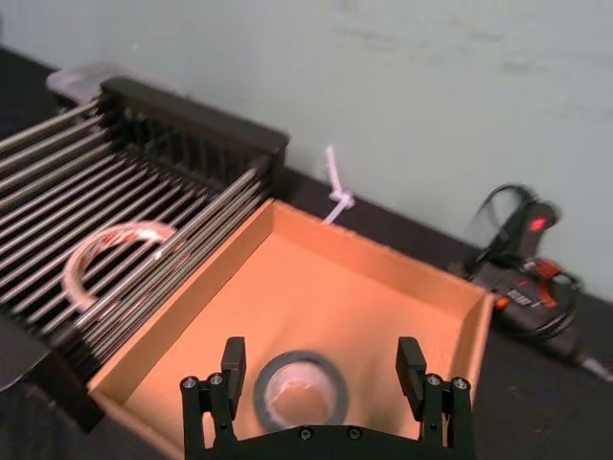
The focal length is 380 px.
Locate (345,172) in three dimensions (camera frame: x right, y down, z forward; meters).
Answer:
(0.040, -0.069, 0.413)

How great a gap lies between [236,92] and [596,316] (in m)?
0.42

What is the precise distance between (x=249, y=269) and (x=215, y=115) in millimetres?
144

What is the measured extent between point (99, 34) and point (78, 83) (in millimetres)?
97

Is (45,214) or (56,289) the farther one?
(45,214)

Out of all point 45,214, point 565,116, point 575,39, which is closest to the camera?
point 575,39

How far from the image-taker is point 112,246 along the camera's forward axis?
1.078 feet

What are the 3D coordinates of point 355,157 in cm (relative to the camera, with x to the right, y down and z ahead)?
(4.9, -8.2, 39.5)

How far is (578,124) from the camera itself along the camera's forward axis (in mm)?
279

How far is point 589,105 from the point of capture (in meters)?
0.27

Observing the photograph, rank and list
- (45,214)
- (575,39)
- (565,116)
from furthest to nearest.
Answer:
(45,214), (565,116), (575,39)

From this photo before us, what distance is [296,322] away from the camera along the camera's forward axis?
0.968 ft

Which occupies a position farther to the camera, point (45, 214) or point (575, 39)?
point (45, 214)

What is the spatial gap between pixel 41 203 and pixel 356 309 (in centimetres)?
31.3

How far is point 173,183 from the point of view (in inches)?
15.38

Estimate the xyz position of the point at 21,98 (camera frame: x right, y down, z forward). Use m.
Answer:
(-0.403, -0.193, 0.524)

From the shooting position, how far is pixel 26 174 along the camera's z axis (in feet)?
1.10

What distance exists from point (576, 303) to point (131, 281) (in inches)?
12.07

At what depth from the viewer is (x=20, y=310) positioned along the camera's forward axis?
0.28 meters

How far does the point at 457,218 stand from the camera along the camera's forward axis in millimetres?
377

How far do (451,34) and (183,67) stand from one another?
0.31 metres

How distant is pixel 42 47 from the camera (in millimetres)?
596

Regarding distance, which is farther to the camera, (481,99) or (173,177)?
(173,177)
